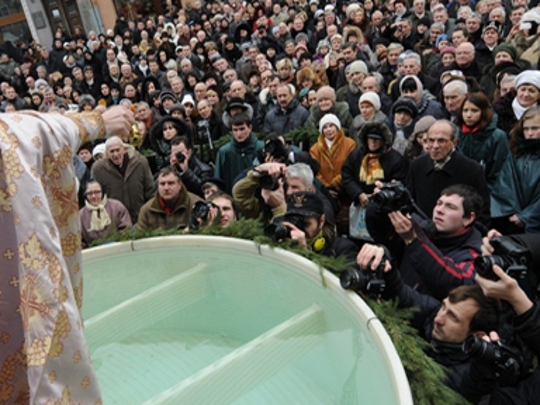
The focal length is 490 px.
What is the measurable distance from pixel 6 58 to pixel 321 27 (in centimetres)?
887

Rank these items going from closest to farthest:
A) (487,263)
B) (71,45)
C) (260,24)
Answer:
(487,263) < (260,24) < (71,45)

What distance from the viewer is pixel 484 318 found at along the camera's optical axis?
6.76 ft

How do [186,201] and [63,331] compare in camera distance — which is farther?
[186,201]

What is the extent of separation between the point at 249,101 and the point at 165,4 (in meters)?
14.0

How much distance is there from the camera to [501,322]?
212 centimetres

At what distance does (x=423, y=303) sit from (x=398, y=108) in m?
2.60

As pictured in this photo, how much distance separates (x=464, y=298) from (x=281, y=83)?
471cm

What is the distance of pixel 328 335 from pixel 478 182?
6.08 ft

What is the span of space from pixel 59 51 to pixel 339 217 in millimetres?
11547

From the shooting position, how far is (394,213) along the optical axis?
98.0 inches

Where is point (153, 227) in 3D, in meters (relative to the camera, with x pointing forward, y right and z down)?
(3.71, -0.89, 0.19)

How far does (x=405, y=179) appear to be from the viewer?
3.86m

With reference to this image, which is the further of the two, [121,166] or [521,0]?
[521,0]

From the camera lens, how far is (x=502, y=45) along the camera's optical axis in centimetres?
536

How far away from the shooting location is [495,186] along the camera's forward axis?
3647 mm

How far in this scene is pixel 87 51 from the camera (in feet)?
39.7

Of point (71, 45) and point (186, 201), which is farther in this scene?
point (71, 45)

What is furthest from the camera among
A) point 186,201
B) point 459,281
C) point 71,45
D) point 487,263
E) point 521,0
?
point 71,45

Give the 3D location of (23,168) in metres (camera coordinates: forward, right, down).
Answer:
(1.26, -0.65, -0.09)

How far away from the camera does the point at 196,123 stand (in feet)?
21.1

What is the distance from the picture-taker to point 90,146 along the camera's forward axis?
5.82 meters

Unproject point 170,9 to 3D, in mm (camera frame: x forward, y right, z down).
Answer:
(14951, -3058, -5938)
